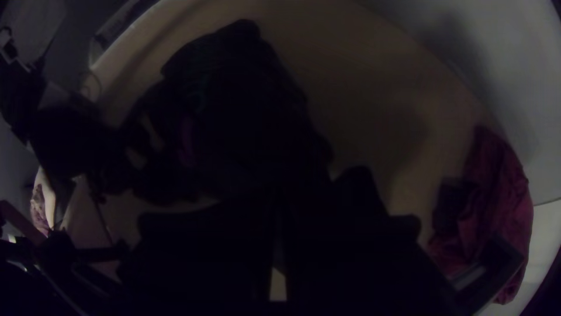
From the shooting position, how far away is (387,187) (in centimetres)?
25.3

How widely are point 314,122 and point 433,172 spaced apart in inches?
8.47

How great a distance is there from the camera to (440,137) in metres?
0.263

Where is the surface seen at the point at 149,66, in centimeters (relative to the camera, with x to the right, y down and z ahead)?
(-31.6, -16.3, 38.9)

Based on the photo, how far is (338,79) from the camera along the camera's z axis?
1.039 ft

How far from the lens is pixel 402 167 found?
258 mm

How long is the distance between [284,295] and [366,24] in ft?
1.685

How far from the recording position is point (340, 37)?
34.8 centimetres

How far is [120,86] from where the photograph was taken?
1.272 ft

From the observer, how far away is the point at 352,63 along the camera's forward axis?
32.5 centimetres

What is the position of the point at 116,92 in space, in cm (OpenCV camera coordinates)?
(-42.8, -10.9, 38.3)

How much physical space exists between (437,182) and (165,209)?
0.412 m

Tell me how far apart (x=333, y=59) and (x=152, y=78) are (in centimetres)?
38.6

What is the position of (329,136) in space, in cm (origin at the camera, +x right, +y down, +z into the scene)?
(7.0, 0.3, 28.8)

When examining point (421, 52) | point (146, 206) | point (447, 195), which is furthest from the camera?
point (421, 52)

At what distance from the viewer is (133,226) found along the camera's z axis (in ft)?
0.881

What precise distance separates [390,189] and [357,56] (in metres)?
0.235

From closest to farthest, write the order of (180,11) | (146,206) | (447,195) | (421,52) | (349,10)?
(447,195), (146,206), (421,52), (349,10), (180,11)

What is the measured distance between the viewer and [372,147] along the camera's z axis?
27.4 cm

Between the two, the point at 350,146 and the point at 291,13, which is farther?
the point at 291,13

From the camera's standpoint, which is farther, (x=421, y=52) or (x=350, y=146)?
(x=421, y=52)

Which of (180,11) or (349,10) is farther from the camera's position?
(180,11)
